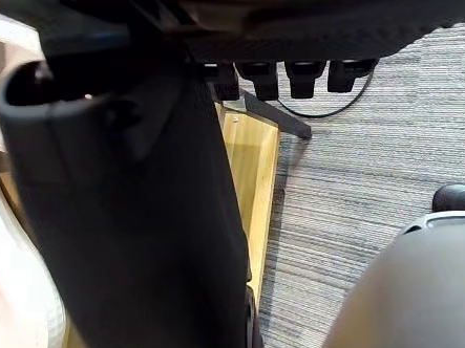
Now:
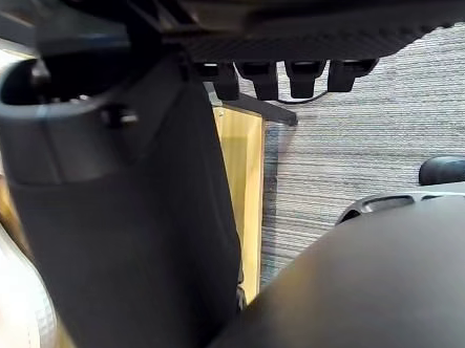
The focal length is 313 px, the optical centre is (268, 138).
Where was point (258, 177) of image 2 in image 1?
[269, 188]
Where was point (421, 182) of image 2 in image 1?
[434, 209]
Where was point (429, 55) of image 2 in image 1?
[451, 81]
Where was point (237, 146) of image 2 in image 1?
[249, 154]
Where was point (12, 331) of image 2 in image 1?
[19, 330]
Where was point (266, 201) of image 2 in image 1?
[272, 213]
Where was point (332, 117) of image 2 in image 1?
[347, 135]
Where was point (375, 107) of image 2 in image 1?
[392, 128]
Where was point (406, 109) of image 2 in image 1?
[424, 133]
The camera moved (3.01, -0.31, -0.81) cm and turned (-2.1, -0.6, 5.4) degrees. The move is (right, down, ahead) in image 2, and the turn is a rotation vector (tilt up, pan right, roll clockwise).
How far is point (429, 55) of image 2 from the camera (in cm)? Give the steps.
Same point in image 1: (451, 81)
Lens distortion: small
Without the rotation = (451, 81) rotated by (2.1, 0.6, -5.4) degrees = (450, 51)
Shift in x = 450 - 429 = 21 px
Pixels from centre = 450 - 268 = 182 px
Depth = (focal length × move right - pixels from centre × move ahead) / shift = (313 × 3.01 - 182 × (-0.81)) / 21 = (942.13 - (-147.42)) / 21 = 1089.55 / 21 = 51.9 cm
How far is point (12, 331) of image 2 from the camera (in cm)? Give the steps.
Same point in image 1: (19, 330)
Lens distortion: too large to triangulate
Depth ≈ 20.4 cm
